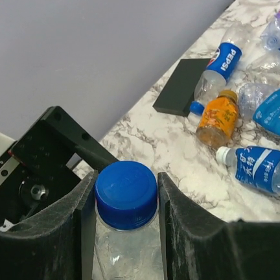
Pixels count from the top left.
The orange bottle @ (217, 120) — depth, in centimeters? 46.7
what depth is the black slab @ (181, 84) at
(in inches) 24.7
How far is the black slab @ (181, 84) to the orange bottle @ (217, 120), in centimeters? 19.3
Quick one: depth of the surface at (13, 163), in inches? 8.8
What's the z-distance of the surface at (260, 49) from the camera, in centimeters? 57.8
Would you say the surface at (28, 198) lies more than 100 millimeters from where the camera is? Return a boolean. true
